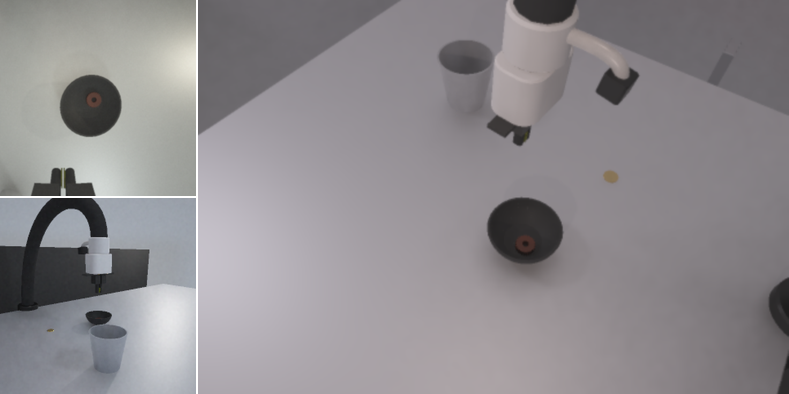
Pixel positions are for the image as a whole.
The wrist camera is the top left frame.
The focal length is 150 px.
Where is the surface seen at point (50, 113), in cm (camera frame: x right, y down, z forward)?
(-8.4, 2.8, 24.6)

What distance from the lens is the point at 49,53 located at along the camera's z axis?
233 mm

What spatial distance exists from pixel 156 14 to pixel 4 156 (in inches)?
17.46

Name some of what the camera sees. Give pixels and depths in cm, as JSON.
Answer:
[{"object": "bowl", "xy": [87, 115], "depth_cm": 25.7}, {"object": "gear", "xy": [96, 101], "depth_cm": 24.9}]

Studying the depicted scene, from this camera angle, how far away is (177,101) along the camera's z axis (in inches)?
12.17

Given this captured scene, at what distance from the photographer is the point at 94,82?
0.242 metres

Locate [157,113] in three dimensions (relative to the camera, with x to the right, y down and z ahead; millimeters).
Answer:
(130, 30, 298)

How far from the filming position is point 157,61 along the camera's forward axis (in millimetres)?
284

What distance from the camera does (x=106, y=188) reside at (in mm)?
295

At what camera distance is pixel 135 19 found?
10.38 inches

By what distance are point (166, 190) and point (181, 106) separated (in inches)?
9.87

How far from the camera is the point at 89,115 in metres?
0.258

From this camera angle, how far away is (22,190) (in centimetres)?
25.0
